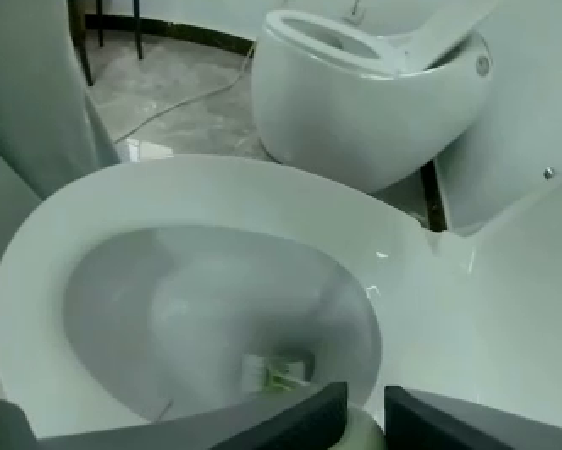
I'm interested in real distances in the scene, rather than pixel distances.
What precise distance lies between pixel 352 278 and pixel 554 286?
0.219m

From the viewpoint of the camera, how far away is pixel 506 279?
21.0cm

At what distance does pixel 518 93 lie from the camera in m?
0.567

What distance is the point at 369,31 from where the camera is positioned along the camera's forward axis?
3.581 feet

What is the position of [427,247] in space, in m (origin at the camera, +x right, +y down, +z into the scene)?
(0.164, 0.023, 0.258)

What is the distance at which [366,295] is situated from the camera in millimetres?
258

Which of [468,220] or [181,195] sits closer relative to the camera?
[181,195]

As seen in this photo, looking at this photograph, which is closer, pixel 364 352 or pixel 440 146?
pixel 364 352

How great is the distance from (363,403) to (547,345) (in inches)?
7.70

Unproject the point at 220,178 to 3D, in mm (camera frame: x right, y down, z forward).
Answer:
(-62, -48, 277)

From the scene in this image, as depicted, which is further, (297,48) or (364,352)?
(297,48)

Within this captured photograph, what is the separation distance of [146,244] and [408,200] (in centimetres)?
95.6

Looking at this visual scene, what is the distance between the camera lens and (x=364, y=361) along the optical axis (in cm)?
23.8

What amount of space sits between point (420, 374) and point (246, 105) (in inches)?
44.02

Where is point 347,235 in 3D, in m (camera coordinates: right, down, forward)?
(0.072, 0.011, 0.274)

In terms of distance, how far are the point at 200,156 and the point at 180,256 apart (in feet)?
0.345

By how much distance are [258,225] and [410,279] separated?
0.565 feet

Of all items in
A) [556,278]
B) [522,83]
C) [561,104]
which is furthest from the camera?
[522,83]

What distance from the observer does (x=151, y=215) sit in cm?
25.7

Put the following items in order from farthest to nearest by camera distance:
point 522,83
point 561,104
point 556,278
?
1. point 522,83
2. point 561,104
3. point 556,278

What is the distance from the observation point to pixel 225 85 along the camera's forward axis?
44.54 inches

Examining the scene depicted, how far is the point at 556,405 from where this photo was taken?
4.07 inches

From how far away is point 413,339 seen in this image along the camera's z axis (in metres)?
0.219
